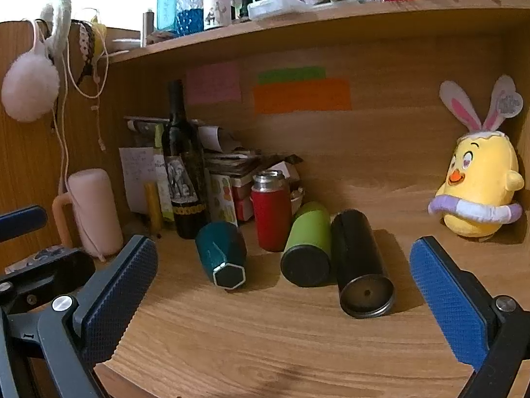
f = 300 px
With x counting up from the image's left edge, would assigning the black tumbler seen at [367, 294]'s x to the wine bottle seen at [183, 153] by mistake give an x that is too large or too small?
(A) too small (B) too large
B
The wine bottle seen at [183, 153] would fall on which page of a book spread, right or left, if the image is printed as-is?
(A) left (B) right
A
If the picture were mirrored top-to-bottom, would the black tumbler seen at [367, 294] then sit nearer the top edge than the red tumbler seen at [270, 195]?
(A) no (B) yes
B
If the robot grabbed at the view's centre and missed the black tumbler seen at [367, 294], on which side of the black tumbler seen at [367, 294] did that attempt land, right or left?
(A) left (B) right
A
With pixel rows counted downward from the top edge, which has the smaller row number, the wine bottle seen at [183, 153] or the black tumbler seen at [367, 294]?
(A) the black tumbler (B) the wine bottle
B
